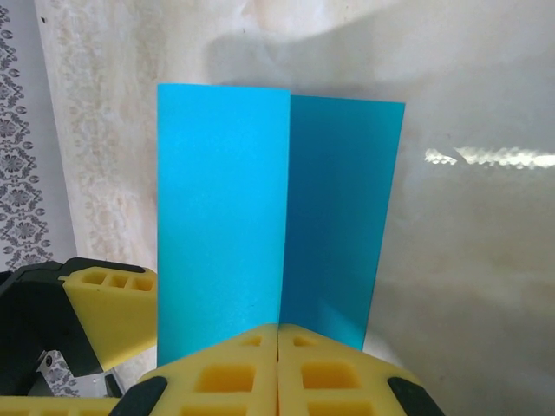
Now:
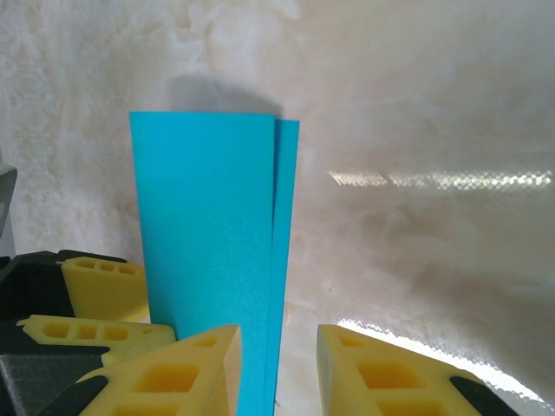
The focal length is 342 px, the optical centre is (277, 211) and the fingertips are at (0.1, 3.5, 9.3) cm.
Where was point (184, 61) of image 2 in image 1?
[225, 16]
